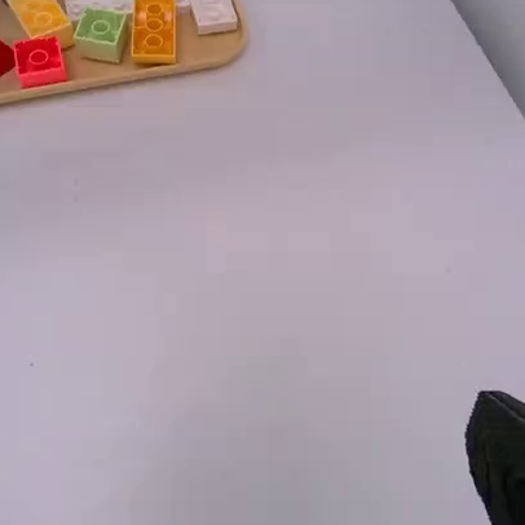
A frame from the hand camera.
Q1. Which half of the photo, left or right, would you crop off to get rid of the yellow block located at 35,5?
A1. left

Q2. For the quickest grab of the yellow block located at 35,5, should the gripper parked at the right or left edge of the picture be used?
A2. left

